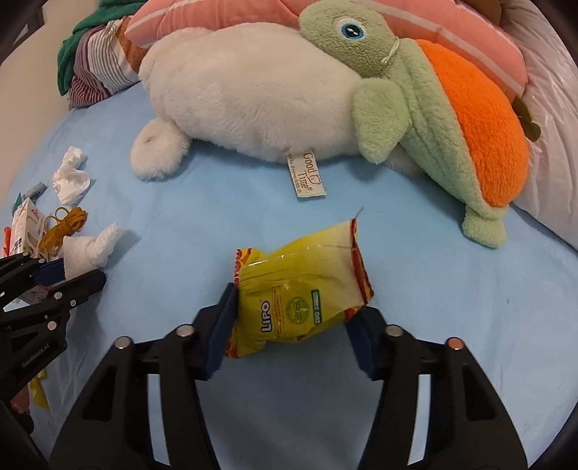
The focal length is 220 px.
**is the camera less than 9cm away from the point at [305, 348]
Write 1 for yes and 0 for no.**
0

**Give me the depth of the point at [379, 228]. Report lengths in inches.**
Roughly 5.6in.

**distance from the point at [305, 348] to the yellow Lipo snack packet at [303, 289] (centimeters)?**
Roughly 4.2cm.

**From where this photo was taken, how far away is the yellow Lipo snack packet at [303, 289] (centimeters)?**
Roughly 9.3cm.

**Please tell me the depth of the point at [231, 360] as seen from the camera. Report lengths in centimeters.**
Roughly 10.6cm.

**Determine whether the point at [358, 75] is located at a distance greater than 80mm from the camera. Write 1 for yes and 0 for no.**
1

